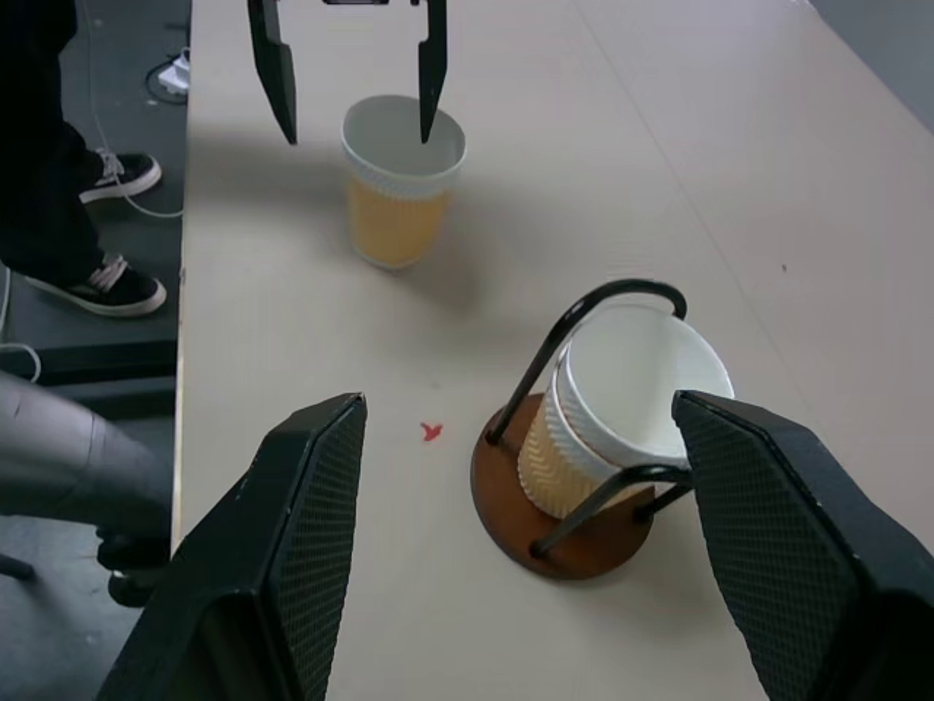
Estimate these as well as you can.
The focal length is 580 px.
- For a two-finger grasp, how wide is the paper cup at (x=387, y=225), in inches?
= 2.3
